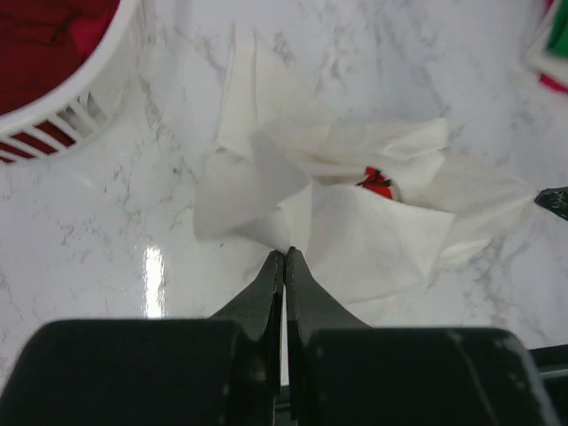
Operator: What's the straight distance from the point at column 309, row 284 over to the point at column 197, row 293 (meters)? No need to be exact.
Robot: 0.36 metres.
Operator: From the camera, how far is the point at column 112, row 246 (meters)? No need to be exact.
Robot: 0.42 metres.
Operator: At what distance from the camera does the point at column 309, row 284 appear (meters)? No need to be exact.
Robot: 0.10 metres.
Operator: Taking depth into account, what's the distance between the point at column 168, row 150 and the point at column 438, row 311 (meters)? No need to be exact.
Robot: 0.44 metres.
Operator: How far from the camera would you say the point at column 168, row 150 is (meters)? No need to be exact.
Robot: 0.44 metres.
Operator: Would you say the point at column 475, row 109 is behind the point at column 197, row 293, depth-wise, from the camera's view?
Robot: Yes.
